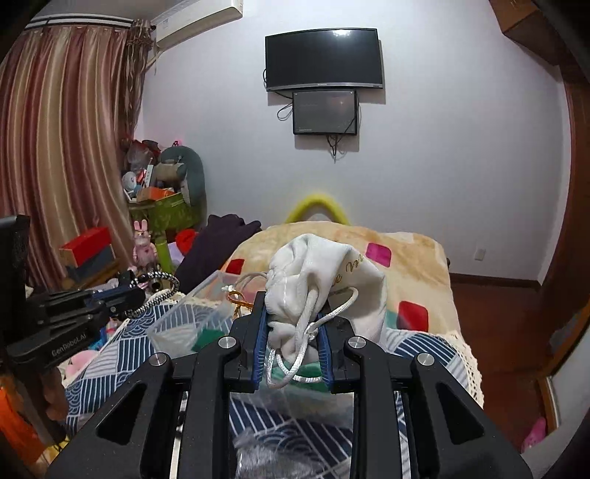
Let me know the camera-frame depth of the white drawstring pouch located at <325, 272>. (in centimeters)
10.1 cm.
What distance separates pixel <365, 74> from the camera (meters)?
It's roughly 0.994 m from the lens.
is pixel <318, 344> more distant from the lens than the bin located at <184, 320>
Nope.
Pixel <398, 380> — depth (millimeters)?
Around 62 mm.
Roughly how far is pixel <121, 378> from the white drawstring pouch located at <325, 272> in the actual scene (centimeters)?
Somewhere around 33.4 cm.
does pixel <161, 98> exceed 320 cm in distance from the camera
Nope.
